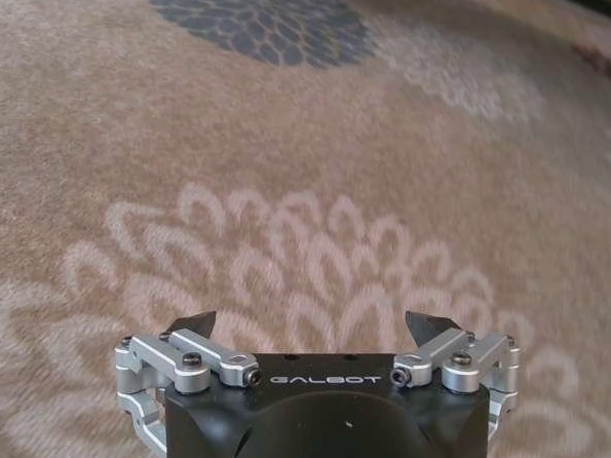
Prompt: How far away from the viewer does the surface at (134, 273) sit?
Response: 295 mm

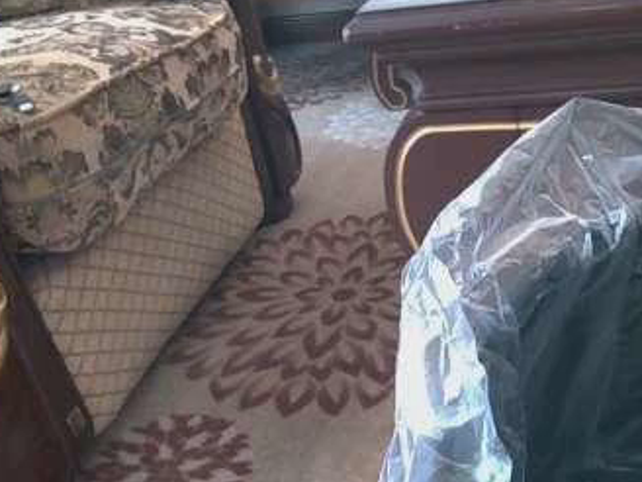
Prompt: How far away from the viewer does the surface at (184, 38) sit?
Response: 1083 mm

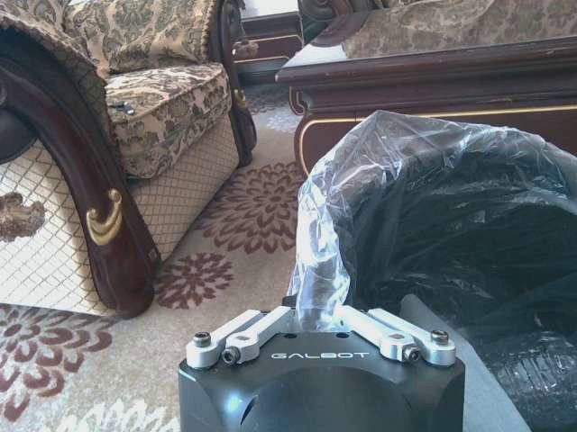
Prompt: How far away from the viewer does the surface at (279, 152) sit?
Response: 1611 mm

